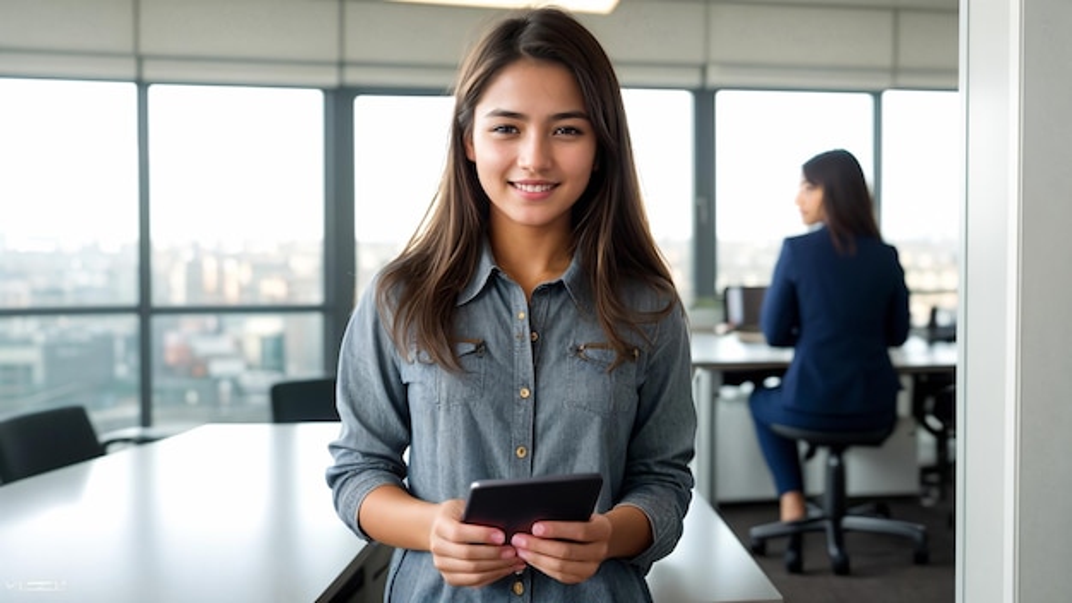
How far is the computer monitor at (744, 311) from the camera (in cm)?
434.0
